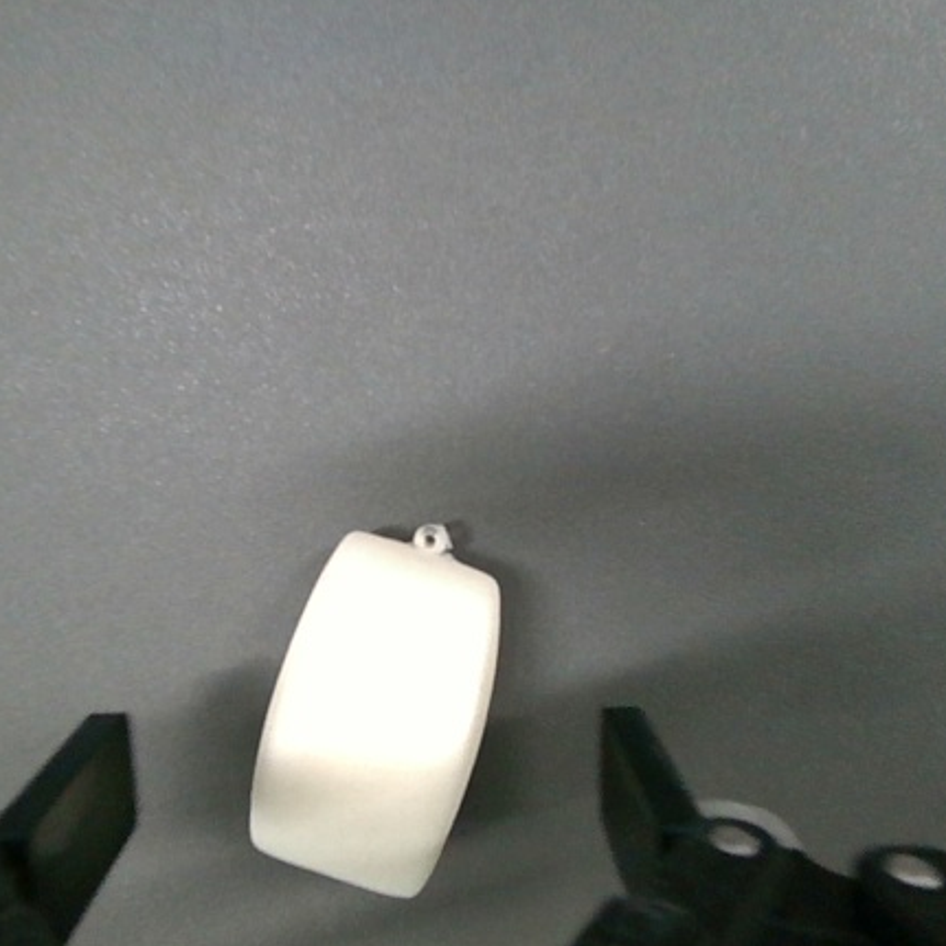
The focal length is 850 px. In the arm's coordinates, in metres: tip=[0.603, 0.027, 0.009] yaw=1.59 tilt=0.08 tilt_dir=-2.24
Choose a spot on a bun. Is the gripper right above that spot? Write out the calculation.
Bun: at (380, 710)
Spot straight below the gripper: (370, 770)
Error right in the picture ≈ 0.003 m
Error up in the picture ≈ 0.017 m
Picture right, in the arm's axes = (cos(yaw), sin(yaw)) = (cos(1.59), sin(1.59)) = (-0.019, 1.000)
Picture up, in the arm's axes = (-sin(yaw), cos(yaw)) = (-1.000, -0.019)
Move = error right × picture right + error up × picture up = 0.003 × (-0.019, 1.000) + 0.017 × (-1.000, -0.019) = (-0.017, 0.003) m
Target = tip + move = (0.603, 0.027) + (-0.017, 0.003) = (0.586, 0.030) m
Length of the move = √((-0.017)² + 0.003²) = 0.017 m
Lined up (within 0.02 m)? 0.017 < 0.02, so yes
